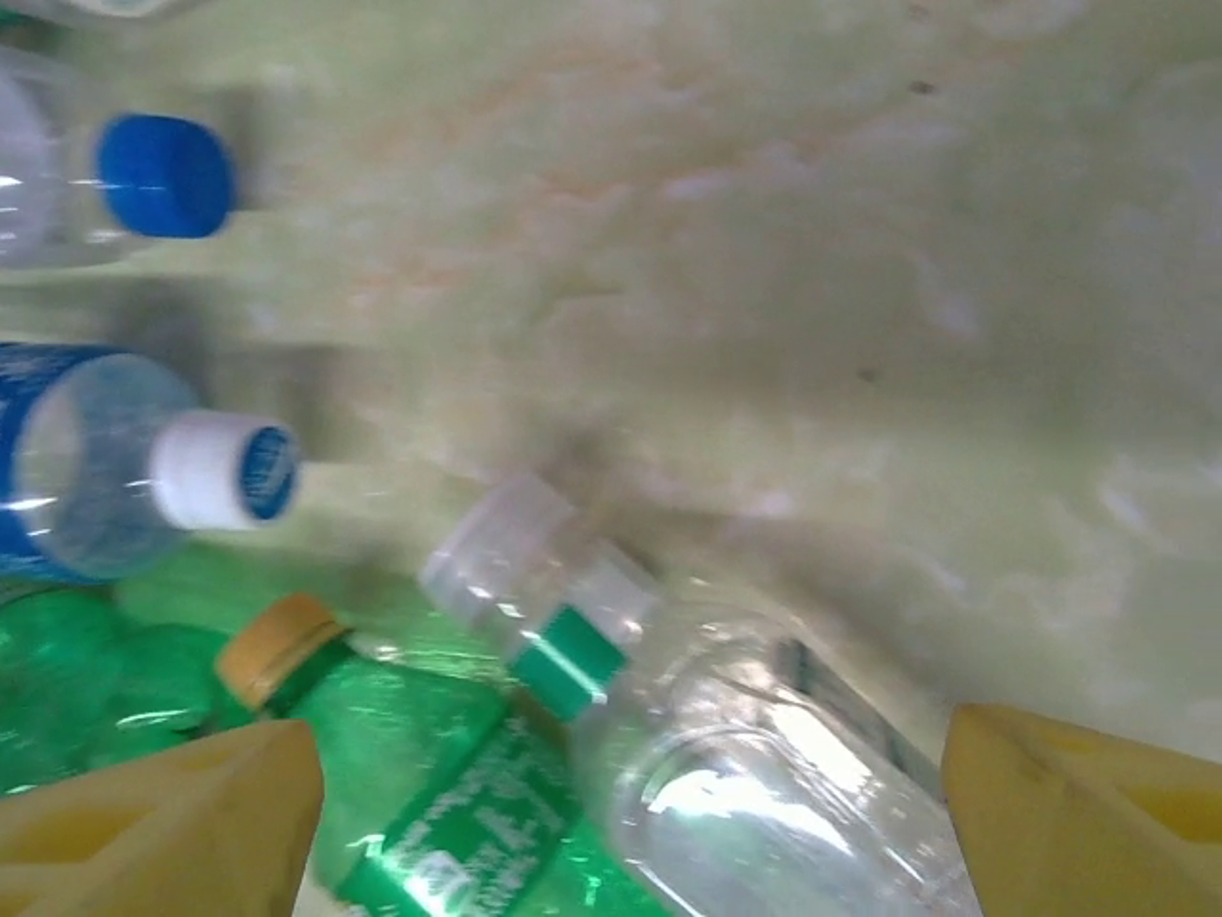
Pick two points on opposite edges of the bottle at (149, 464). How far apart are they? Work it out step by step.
Physical span: about 5.6 cm
Opposite edges: (149, 360), (149, 564)
Span in the image = 564 - 360 = 204 px
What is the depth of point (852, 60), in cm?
18.5
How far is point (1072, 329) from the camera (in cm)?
18.2
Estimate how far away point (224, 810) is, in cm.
7.4
